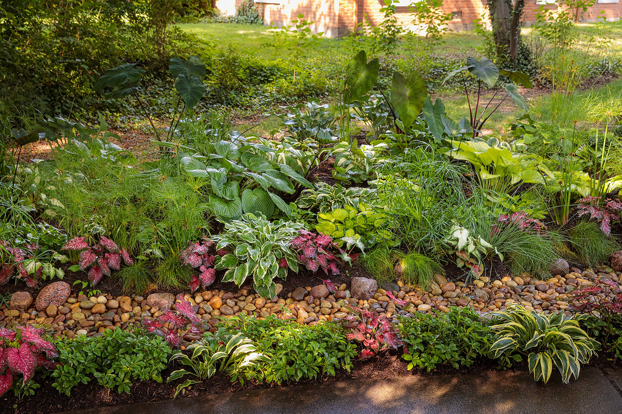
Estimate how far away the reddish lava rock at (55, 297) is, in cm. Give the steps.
Opposite edges: (35, 301), (70, 289)
Physical size ≈ 22.3 cm
Size in the image = √((70 − 35)² + (301 − 289)²) = 37 px
Focal length ≈ 430 px
Distance = focal length × physical size ÷ size in the image = 430 × 22.3 ÷ 37 = 259.2 cm
